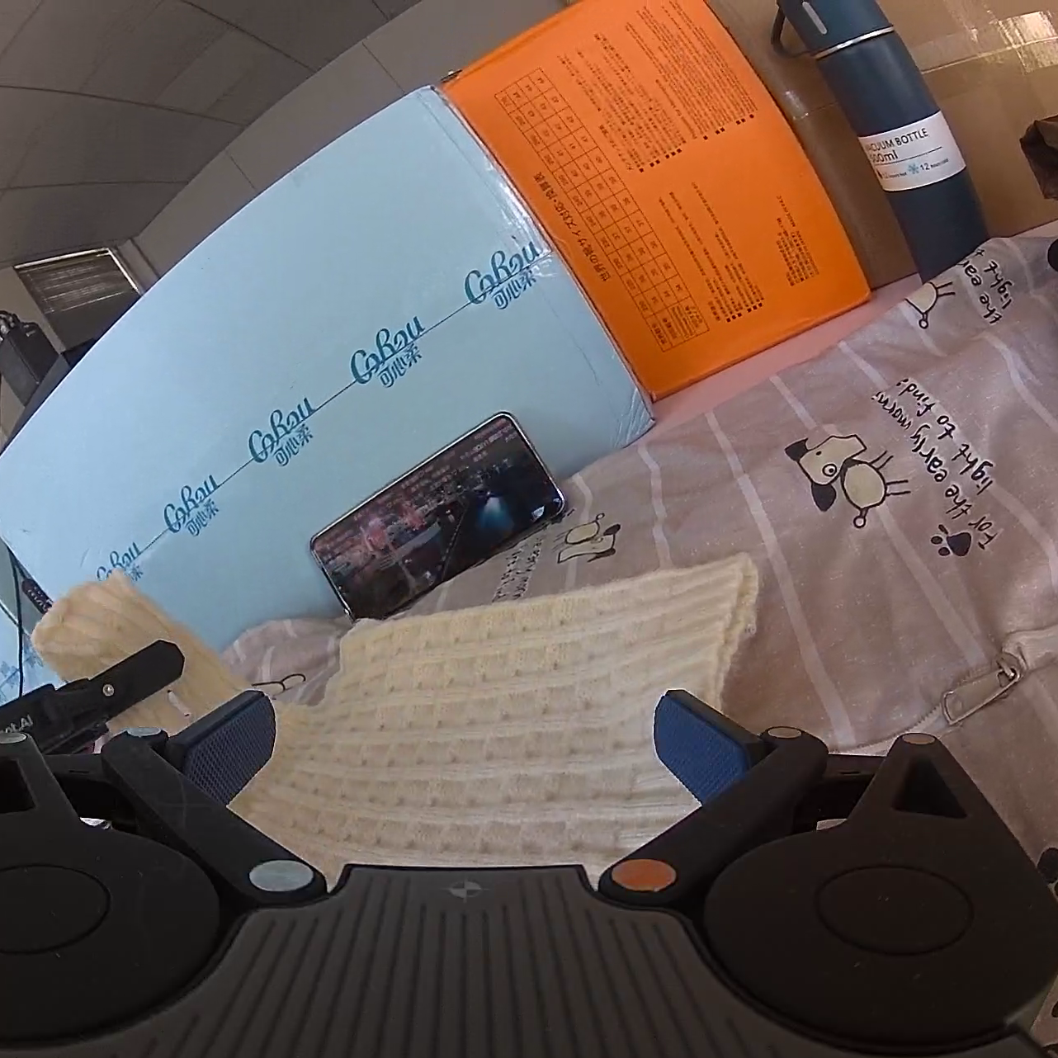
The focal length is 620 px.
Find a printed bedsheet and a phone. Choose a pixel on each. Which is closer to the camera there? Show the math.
Printed bedsheet: pixel (895, 512), depth ≈ 17.9 cm
Phone: pixel (441, 517), depth ≈ 38.9 cm
Compare the depths: 17.9 < 38.9
Answer: printed bedsheet
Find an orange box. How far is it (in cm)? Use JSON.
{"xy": [663, 191], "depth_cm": 35.0}
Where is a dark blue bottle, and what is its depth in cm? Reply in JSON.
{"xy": [903, 141], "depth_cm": 22.8}
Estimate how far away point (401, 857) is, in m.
0.188
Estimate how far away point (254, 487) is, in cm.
39.8
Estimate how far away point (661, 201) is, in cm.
35.5
